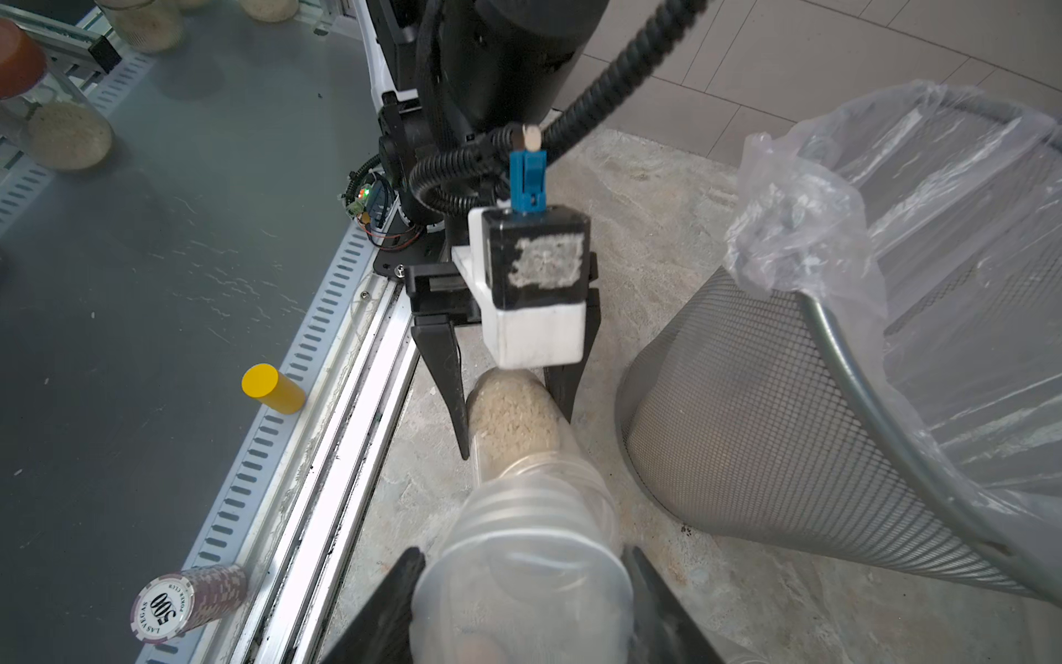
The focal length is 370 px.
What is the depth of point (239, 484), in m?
0.36
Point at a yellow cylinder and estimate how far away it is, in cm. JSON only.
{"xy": [267, 385], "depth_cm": 33.5}
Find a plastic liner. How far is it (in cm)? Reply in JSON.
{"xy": [897, 215], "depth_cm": 25.9}
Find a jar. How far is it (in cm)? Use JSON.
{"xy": [156, 26], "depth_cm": 54.2}
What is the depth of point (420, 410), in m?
0.41
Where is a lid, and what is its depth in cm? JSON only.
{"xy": [160, 614], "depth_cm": 26.9}
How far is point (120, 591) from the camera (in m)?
0.32
